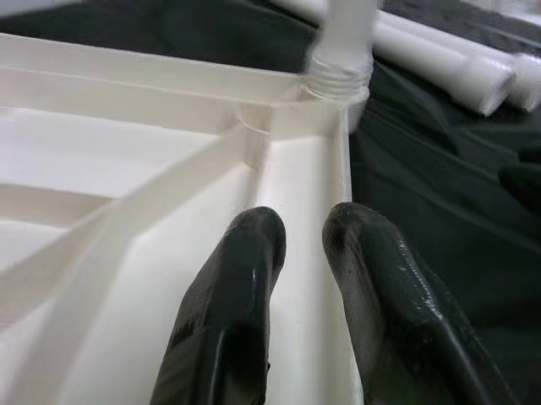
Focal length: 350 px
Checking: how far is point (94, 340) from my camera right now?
The camera sees point (94, 340) at a depth of 0.128 m.
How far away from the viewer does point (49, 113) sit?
Looking through the camera, point (49, 113) is about 0.230 m away.
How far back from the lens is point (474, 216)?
From where the picture was taken, point (474, 216) is about 0.233 m away.
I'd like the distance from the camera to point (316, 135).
The range from the camera to point (316, 135) is 0.233 m.
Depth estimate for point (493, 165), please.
The depth at point (493, 165) is 0.273 m.
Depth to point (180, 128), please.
In this image, the depth of point (180, 128) is roughly 0.230 m.
